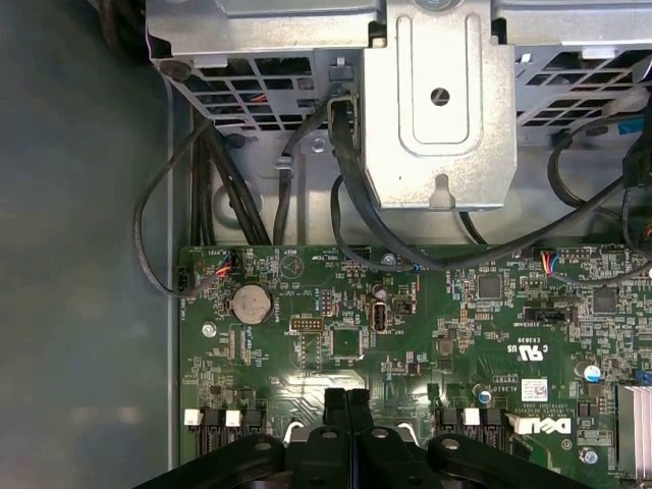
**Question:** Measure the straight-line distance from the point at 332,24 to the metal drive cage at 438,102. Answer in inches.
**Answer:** Approx. 1.7 inches

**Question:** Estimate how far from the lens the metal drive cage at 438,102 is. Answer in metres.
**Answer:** Approx. 0.129 metres

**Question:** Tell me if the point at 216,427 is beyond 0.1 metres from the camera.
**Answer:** Yes

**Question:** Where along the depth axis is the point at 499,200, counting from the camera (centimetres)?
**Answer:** Approx. 12.7 centimetres

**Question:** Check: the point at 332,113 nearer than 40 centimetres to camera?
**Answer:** Yes

